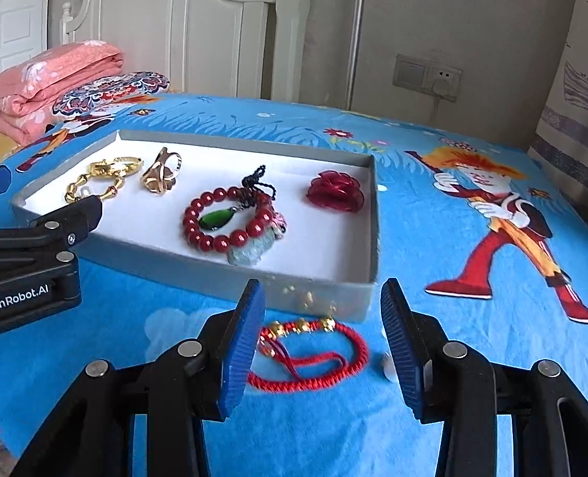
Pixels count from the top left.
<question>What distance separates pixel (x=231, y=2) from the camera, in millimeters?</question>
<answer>768 millimeters.</answer>
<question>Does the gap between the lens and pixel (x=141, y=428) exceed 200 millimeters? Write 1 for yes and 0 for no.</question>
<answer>0</answer>
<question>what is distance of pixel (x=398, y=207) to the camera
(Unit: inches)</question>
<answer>Maybe 11.1 inches.</answer>
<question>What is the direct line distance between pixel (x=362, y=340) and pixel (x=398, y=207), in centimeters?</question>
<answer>Close to 15.6 centimeters.</answer>
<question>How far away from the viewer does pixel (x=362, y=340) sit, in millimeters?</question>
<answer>164 millimeters or so.</answer>
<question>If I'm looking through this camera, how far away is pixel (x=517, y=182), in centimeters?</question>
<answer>Maybe 35.6 centimeters.</answer>
